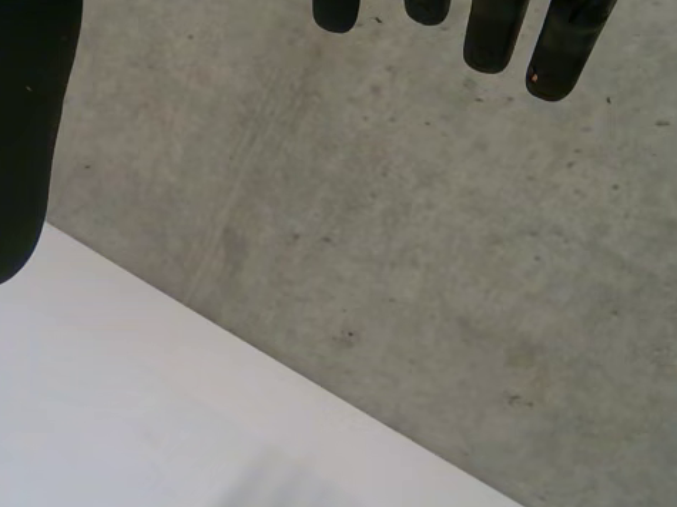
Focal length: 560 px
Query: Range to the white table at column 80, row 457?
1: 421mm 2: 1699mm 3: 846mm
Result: 1
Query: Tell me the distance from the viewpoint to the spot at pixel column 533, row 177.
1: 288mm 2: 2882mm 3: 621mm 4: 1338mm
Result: 3
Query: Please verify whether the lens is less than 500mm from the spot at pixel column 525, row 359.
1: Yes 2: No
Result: 2
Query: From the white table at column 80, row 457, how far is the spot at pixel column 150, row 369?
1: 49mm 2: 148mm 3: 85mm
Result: 2
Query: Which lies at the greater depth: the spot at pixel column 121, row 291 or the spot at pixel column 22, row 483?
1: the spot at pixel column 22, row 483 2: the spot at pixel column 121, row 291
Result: 2
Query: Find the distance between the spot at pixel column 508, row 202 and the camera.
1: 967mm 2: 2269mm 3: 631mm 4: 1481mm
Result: 3
